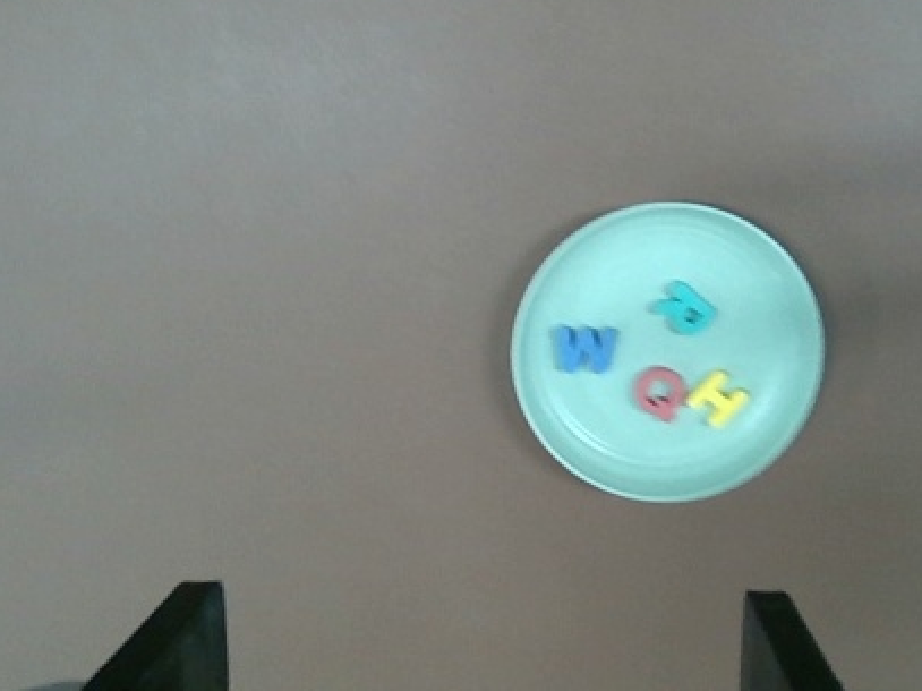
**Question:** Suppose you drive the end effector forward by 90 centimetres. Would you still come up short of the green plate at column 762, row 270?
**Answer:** nope

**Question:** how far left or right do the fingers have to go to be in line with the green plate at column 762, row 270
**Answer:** 15.3 centimetres to the right

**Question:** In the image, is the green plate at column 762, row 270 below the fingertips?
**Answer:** nope

